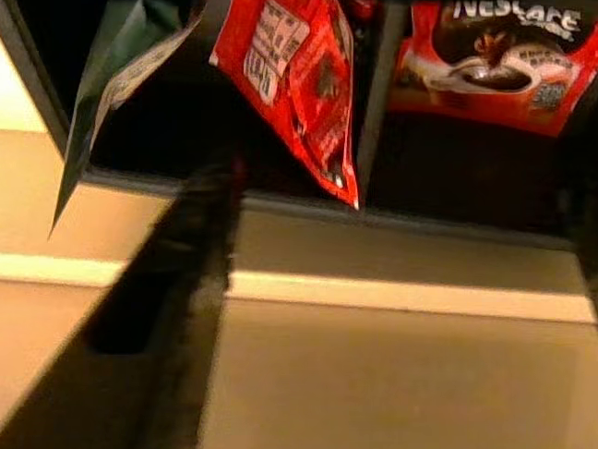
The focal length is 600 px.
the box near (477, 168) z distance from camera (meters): 0.191
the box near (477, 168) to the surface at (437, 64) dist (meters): 0.037
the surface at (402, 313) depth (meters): 0.203
